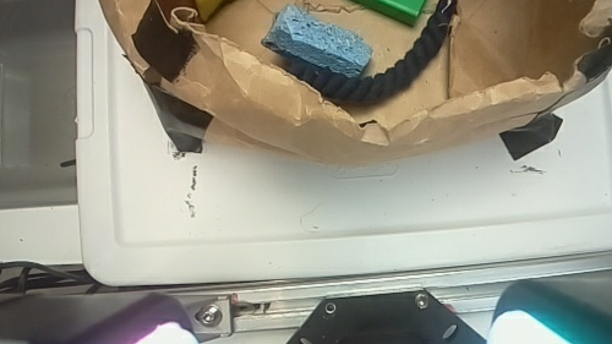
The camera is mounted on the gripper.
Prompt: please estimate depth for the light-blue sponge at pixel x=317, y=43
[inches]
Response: 9.9 inches or so.

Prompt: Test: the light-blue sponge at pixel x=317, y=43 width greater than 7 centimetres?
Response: No.

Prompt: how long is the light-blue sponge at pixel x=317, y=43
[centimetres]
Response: It's 6.4 centimetres long.

